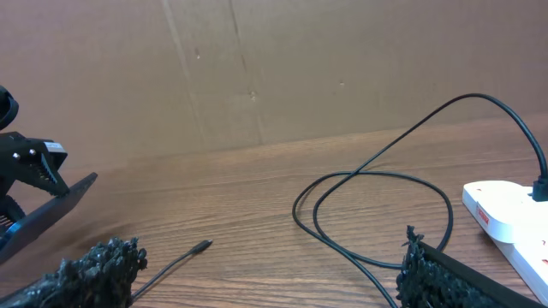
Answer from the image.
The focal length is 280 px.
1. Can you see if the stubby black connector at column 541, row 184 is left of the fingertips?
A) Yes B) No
B
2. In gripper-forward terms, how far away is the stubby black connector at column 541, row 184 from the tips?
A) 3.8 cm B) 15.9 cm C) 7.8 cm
B
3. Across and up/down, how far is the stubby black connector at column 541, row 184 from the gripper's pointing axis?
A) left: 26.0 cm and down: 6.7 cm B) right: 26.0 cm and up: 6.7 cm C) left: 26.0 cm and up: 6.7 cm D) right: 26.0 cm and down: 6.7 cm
D
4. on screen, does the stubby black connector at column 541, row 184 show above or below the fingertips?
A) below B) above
B
